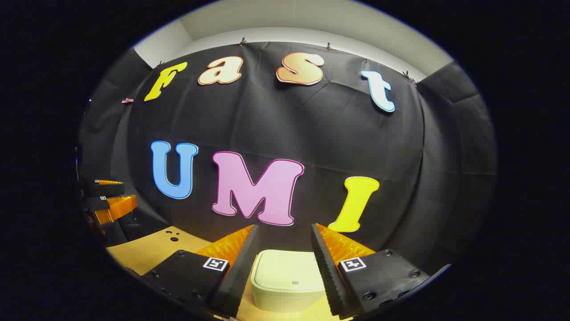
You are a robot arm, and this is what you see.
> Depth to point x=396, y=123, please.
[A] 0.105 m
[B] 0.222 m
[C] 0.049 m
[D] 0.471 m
D
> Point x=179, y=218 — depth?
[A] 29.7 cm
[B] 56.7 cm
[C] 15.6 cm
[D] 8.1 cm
B
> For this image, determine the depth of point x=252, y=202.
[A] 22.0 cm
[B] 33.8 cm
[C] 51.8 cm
C
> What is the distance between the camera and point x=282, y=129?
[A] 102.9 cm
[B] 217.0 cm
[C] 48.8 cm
C
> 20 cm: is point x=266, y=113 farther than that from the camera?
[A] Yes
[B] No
A
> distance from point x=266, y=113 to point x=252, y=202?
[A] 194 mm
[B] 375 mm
B
